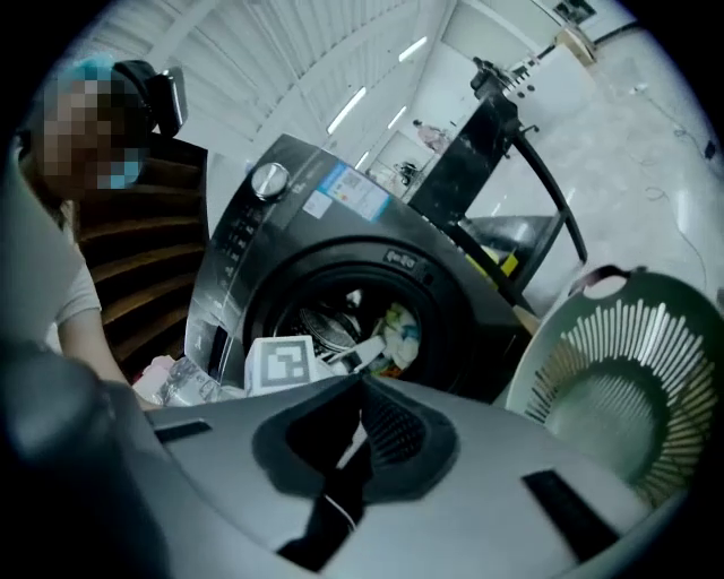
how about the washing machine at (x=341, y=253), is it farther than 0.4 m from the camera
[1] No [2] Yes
1

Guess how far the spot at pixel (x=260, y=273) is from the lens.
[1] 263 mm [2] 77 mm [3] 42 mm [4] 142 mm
1

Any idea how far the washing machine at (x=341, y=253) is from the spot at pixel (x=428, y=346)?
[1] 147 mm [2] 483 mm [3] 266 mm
3

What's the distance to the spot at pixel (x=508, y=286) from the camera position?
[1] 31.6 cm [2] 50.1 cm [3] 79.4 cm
2

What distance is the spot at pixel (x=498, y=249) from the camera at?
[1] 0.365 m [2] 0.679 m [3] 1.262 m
2

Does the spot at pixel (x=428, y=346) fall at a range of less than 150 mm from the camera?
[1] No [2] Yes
1

